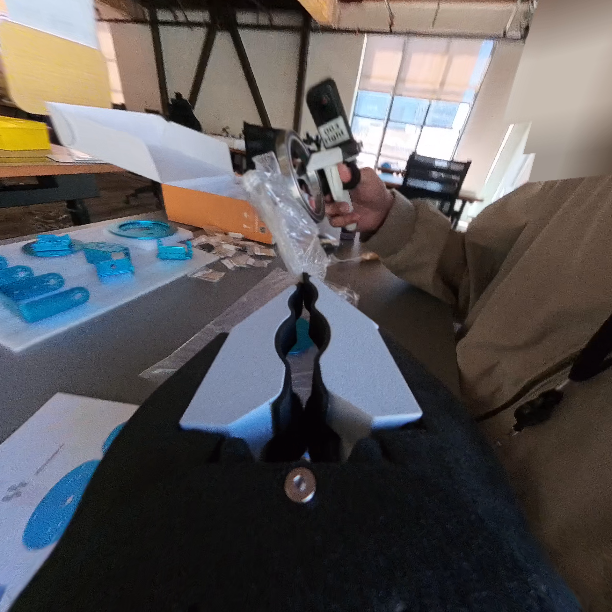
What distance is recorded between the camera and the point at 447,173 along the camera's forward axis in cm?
200.7

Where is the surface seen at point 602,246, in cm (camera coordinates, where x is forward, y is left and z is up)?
(24.6, -28.4, 5.7)

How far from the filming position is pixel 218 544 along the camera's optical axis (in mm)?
42

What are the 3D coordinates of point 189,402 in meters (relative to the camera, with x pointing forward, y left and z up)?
(0.070, 0.032, -0.026)

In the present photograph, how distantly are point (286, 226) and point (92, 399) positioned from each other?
0.782 ft

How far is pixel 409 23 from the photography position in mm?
4616

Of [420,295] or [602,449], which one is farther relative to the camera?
[420,295]

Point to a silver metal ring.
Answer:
[298,172]

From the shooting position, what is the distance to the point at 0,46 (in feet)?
2.53

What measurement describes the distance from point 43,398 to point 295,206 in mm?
274

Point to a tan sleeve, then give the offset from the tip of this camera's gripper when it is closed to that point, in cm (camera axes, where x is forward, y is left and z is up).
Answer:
(496, 265), offset (25.2, -30.0, 5.0)

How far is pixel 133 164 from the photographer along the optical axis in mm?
602

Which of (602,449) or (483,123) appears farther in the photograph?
(483,123)

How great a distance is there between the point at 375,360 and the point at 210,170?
0.91 metres

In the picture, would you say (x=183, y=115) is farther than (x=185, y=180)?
Yes

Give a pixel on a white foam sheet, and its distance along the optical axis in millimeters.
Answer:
[132, 291], 370 millimeters

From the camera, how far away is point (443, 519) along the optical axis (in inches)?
1.78

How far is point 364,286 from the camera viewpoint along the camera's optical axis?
0.50m

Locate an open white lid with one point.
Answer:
(142, 145)

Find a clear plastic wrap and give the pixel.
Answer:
(288, 228)

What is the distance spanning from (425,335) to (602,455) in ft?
0.69

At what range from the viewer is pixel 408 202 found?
0.42m

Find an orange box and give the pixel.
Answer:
(212, 208)
